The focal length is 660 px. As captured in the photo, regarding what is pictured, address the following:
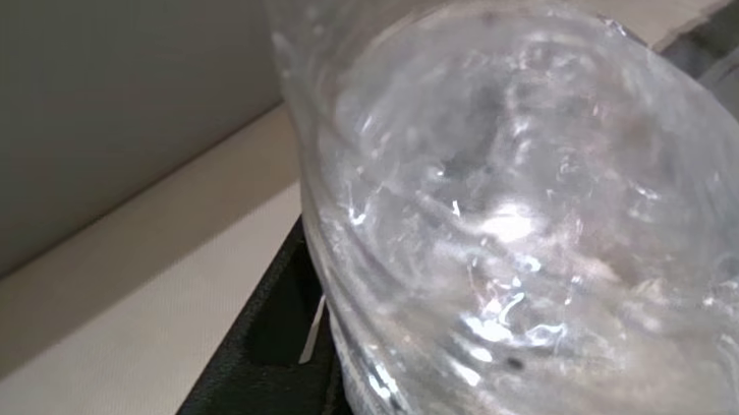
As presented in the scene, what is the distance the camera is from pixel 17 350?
0.328 metres

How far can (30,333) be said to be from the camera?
0.333 metres

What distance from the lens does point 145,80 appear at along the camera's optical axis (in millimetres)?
319

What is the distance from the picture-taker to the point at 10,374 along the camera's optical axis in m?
0.322

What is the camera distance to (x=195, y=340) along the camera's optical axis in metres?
0.325

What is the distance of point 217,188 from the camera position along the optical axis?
14.77 inches

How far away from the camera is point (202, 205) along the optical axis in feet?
1.213

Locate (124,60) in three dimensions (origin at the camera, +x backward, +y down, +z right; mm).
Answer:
(-304, -65, -105)

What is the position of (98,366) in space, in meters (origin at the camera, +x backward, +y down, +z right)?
(-0.321, 0.072, -0.121)

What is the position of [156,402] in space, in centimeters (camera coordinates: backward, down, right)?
(-30.9, 8.6, -9.2)

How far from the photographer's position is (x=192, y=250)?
1.161 feet

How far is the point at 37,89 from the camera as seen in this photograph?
0.283 metres

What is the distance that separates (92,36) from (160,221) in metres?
0.111
